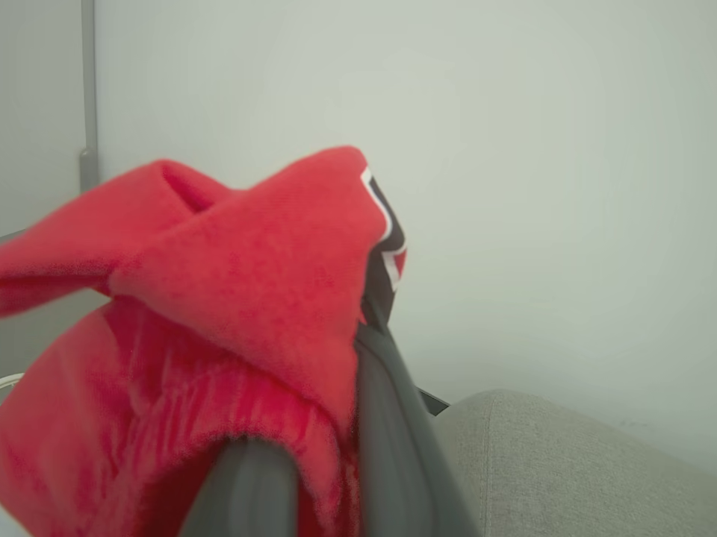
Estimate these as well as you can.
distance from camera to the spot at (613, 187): 62 cm
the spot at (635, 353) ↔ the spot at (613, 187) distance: 31 cm
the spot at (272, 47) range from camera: 70 cm
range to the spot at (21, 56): 70 cm
